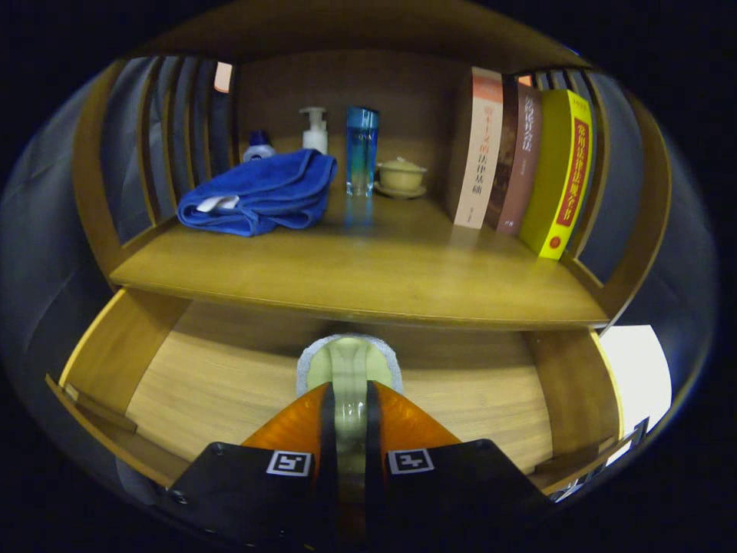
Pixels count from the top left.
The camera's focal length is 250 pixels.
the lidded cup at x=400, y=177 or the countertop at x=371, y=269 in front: the countertop
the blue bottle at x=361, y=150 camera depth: 37 centimeters
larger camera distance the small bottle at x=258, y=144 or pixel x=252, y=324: the small bottle at x=258, y=144
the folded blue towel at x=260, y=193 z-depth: 25 centimeters
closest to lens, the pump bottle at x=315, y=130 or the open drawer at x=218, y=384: the open drawer
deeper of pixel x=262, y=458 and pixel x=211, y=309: pixel x=211, y=309
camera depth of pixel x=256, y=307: 18 centimeters
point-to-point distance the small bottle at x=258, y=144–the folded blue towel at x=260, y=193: 23 centimeters
